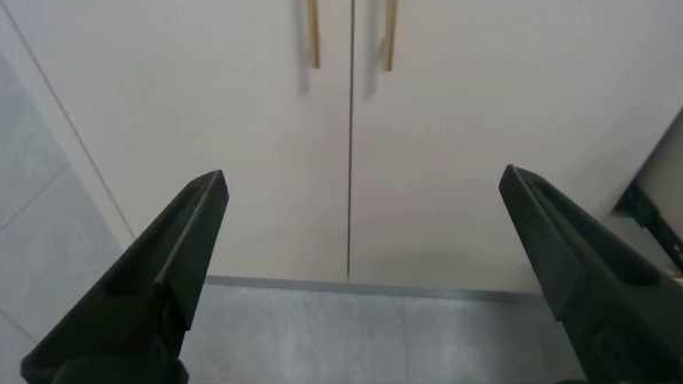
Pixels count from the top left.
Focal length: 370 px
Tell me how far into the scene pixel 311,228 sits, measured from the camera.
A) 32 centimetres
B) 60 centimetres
B
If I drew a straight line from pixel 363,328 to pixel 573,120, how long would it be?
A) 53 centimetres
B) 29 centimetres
A
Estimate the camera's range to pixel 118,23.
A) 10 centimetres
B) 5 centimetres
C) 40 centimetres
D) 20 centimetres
C
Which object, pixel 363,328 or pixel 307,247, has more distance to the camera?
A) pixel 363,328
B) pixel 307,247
A
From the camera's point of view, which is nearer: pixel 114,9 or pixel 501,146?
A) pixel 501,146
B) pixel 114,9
B
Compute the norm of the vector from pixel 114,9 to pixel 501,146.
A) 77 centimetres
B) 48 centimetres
B
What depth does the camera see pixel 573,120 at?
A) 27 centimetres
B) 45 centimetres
B
